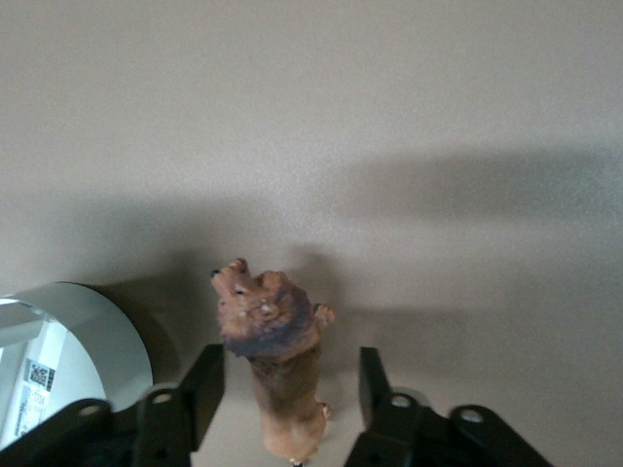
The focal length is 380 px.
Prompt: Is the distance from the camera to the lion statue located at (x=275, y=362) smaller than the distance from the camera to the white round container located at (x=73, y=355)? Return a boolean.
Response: True

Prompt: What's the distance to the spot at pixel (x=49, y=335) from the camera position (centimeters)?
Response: 20.6 cm.

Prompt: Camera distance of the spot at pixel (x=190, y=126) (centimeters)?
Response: 20.6 cm.

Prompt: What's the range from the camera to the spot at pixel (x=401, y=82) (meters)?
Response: 0.180 m.

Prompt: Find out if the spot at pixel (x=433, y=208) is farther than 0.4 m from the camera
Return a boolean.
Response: False

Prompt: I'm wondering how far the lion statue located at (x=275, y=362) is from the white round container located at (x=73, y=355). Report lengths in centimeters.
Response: 12.6 cm.

